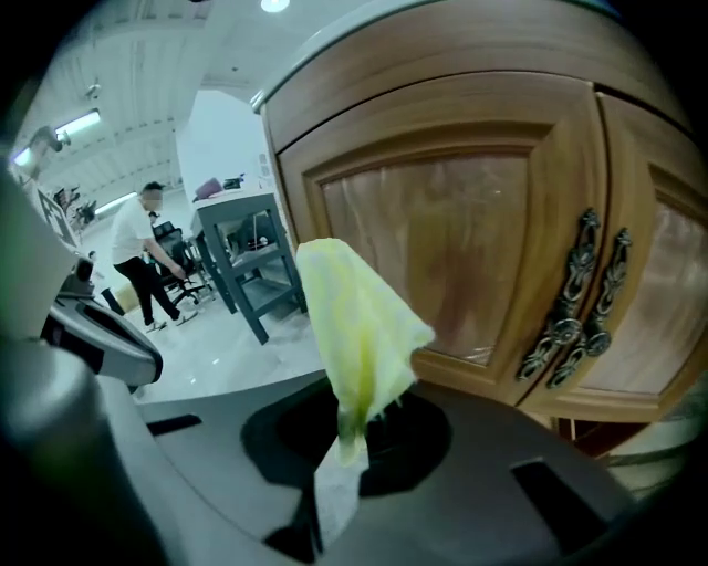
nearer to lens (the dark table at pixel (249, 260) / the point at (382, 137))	the point at (382, 137)
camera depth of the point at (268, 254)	0.825 m
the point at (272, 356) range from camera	0.769 m
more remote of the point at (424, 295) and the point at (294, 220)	the point at (294, 220)
